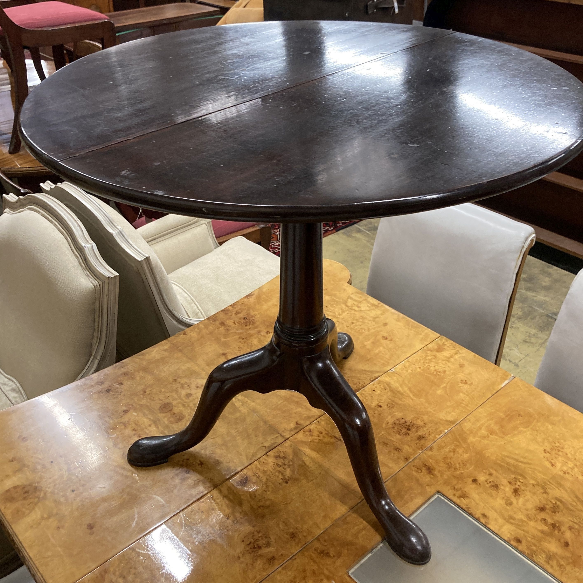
1. Which is closer: the point at x=208, y=117, the chair seat cushion at x=223, y=276?
Options: the point at x=208, y=117 | the chair seat cushion at x=223, y=276
the point at x=208, y=117
2. distance camera the point at x=269, y=371
Options: 1.14 m | 2.01 m
2.01 m
3. Estimate depth: the point at x=433, y=224.
Options: 1.16 m | 12.29 m | 5.60 m | 2.55 m
2.55 m
4. For this image, determine the depth of the point at x=137, y=477.
Options: 2.00 m | 6.12 m | 3.50 m | 10.69 m
2.00 m
5. Measure the straight-line distance from the point at x=137, y=477 to the chair seat cushion at x=223, y=276.
Options: 1.15 m | 2.27 m | 4.48 m
1.15 m
